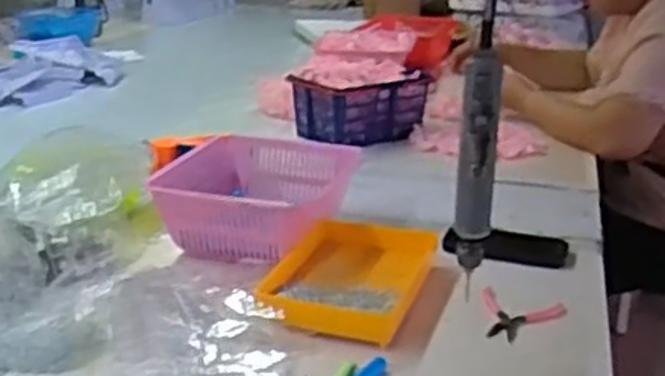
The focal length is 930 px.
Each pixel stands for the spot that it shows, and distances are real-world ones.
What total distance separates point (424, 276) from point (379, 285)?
0.053 meters

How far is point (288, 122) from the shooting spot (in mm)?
1721

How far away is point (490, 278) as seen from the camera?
106.4cm

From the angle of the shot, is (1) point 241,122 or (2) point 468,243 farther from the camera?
(1) point 241,122

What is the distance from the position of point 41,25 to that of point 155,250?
1310mm

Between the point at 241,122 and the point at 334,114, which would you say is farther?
the point at 241,122

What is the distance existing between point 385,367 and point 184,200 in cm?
34.1

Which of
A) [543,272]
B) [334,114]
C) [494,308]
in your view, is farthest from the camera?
[334,114]

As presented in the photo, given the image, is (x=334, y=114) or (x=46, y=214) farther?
(x=334, y=114)

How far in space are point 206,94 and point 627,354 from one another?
3.367ft

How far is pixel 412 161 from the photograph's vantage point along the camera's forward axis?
157.3cm

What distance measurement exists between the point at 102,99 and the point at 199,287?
1044 millimetres

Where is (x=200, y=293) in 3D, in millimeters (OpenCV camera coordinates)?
(-137, 110, 957)

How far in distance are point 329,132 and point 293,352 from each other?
0.713m

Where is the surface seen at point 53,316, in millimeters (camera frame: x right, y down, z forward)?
(-275, 126, 896)

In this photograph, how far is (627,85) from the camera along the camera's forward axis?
157.1cm

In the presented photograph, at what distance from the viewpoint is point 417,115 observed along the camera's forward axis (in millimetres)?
1615

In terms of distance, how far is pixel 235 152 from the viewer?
126.8 centimetres

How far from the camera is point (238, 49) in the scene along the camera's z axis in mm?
2343

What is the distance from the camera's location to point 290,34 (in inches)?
100.25

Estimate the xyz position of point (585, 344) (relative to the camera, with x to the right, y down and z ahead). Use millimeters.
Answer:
(246, 153, 926)

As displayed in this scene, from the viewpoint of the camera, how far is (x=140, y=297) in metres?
0.925

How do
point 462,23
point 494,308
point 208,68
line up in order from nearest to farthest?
point 494,308
point 208,68
point 462,23
